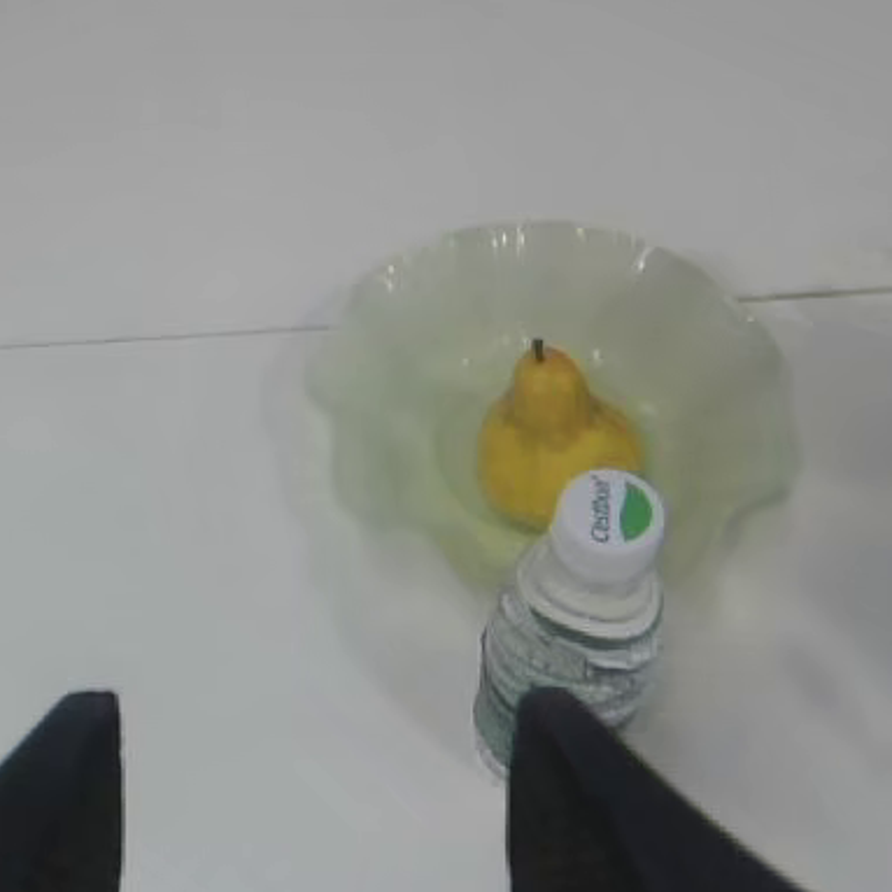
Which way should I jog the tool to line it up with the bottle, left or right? right
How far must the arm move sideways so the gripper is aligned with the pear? right 10.8 centimeters
